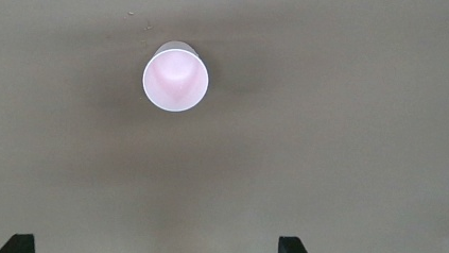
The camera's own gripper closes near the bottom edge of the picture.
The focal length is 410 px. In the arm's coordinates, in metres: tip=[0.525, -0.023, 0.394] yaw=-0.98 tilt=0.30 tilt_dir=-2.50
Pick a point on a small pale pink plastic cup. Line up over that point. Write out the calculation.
Small pale pink plastic cup: at (175, 74)
Spot straight below the gripper: (171, 21)
Error right in the image ≈ 0.005 m
Error up in the image ≈ -0.063 m
Image right, in the arm's axes = (cos(yaw), sin(yaw)) = (cos(-0.98), sin(-0.98)) = (0.557, -0.830)
Image up, in the arm's axes = (-sin(yaw), cos(yaw)) = (0.830, 0.557)
Move = error right × image right + error up × image up = 0.005 × (0.557, -0.830) + (-0.063) × (0.830, 0.557) = (-0.050, -0.039) m
Target = tip + move = (0.525, -0.023) + (-0.050, -0.039) = (0.475, -0.062) m
Length of the move = √((-0.050)² + (-0.039)²) = 0.063 m
Lined up already (within 0.02 m)? 0.063 ≥ 0.02, so no
